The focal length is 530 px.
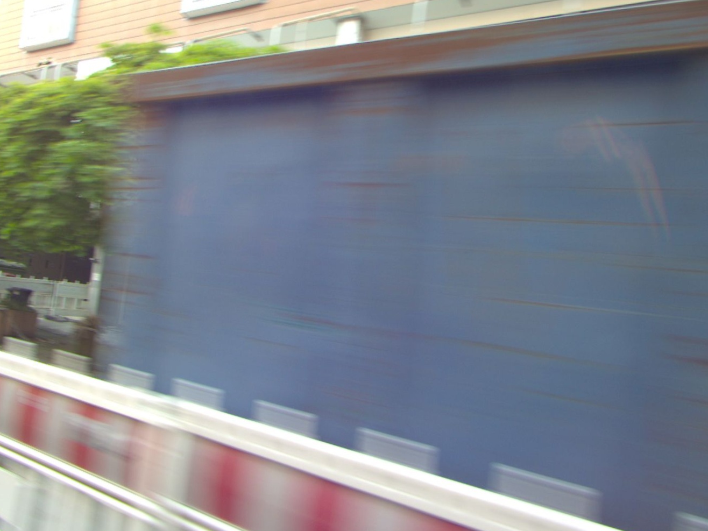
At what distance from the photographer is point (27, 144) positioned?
574cm

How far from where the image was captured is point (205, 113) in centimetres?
200

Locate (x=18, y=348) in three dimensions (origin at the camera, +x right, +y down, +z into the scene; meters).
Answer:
(-6.01, 1.42, 8.91)

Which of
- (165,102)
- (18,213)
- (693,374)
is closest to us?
(693,374)

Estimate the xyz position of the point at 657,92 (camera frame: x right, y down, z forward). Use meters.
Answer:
(0.67, -0.37, 1.27)

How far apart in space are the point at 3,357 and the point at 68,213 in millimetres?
3964

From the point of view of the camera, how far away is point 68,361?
832 centimetres

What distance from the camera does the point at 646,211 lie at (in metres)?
1.45

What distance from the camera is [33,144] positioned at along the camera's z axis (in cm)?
574

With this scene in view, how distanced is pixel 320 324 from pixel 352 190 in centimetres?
44

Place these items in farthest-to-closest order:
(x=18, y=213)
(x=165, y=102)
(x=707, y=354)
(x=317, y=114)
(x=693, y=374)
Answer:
(x=18, y=213) > (x=165, y=102) > (x=317, y=114) > (x=707, y=354) > (x=693, y=374)

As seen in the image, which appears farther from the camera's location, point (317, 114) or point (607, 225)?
point (317, 114)

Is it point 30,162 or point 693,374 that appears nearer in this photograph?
point 693,374

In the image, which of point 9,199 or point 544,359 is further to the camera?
point 9,199

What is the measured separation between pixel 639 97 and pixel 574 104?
134mm

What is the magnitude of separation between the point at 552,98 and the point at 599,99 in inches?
4.0

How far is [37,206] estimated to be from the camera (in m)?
5.51

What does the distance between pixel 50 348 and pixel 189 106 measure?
9.10 metres

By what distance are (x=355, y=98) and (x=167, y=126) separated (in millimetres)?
953

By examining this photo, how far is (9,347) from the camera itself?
28.7ft

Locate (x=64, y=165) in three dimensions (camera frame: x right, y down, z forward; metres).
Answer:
(-2.97, -0.99, 5.26)

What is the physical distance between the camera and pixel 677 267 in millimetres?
1337

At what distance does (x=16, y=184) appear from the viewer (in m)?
6.26
